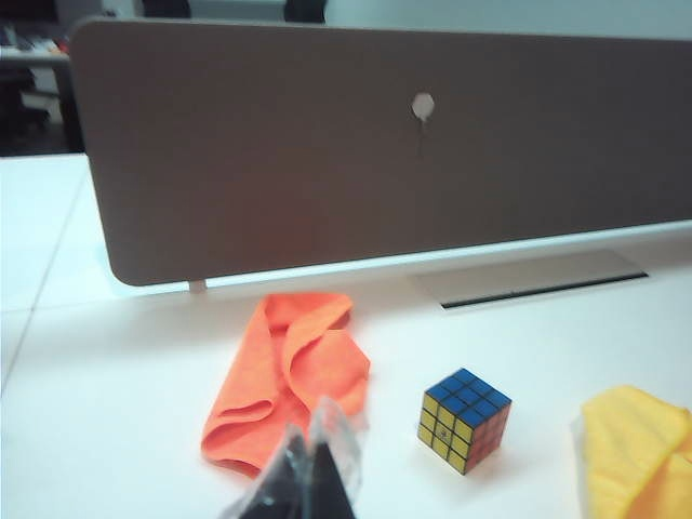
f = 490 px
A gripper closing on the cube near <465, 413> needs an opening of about 9 centimeters.
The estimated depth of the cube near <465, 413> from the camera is 43 centimeters.
